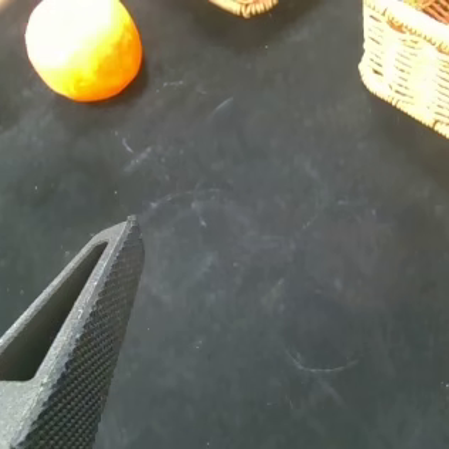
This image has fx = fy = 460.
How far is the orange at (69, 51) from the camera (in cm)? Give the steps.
Actual size ≈ 7.3 cm
Opposite edges: (27, 51), (141, 51)
Size in the image = 141 - 27 = 114 px
Distance from the camera = focal length × actual size / size in the image = 460 × 7.3 / 114 = 29.5 cm
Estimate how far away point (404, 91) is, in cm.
26.8
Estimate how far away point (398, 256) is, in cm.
25.0
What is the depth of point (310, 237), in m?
0.264
